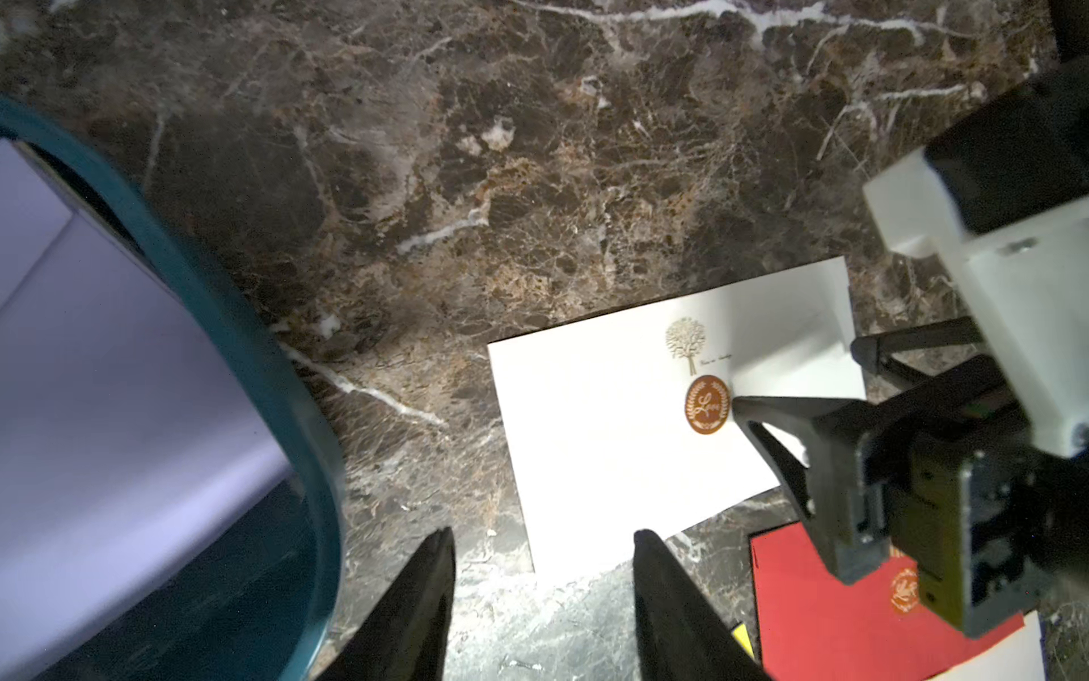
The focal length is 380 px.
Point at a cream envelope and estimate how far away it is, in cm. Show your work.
Location: (618, 469)
Edge pixels: (661, 301), (714, 514)
Span in pixels = sqrt((714 - 661)**2 + (514 - 301)**2) = 219 px
Physical span ~ 11.0 cm
Depth = focal length * physical span / span in pixels = 380 * 11.0 / 219 = 19.1 cm
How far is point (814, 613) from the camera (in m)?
0.220
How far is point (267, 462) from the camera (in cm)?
15.1
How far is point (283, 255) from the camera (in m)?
0.154
